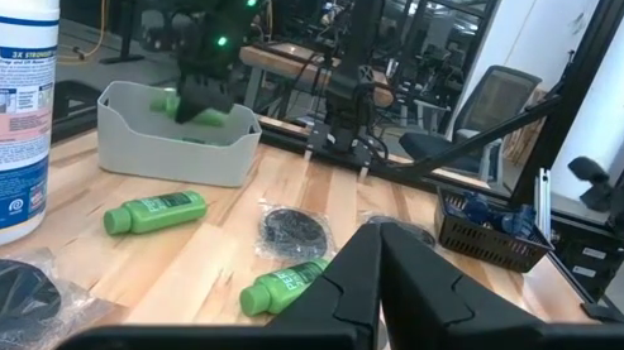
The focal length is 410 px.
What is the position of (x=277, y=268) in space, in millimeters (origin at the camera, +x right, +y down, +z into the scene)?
(-34, 95, 422)

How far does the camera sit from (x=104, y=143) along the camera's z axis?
1.642 feet

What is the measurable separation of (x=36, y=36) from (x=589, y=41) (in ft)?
2.496

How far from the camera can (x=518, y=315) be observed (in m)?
0.059

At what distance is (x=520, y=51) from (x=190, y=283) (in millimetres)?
3780

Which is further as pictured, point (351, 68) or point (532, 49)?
point (532, 49)

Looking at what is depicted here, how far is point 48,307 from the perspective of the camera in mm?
299

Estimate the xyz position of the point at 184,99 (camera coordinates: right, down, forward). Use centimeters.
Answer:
(-14.7, -8.9, 48.7)

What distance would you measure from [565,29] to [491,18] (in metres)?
0.619

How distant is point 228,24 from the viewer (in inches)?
18.59

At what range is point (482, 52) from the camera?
3474 millimetres

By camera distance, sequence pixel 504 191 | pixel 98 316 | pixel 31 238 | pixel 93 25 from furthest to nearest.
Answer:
pixel 93 25, pixel 504 191, pixel 31 238, pixel 98 316

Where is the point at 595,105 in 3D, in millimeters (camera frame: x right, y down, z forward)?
(2431, -596, 3294)

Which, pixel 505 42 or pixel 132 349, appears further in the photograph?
pixel 505 42

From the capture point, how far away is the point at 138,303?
1.090ft

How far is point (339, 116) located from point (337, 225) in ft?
0.888

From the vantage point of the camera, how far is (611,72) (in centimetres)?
320.3

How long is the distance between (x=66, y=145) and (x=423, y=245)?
572 mm

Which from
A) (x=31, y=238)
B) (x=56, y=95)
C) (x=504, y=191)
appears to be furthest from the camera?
(x=504, y=191)

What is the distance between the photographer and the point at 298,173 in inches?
26.53

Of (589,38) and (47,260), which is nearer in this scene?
(47,260)

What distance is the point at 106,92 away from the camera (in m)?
0.553

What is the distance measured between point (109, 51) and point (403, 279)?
15.015 ft
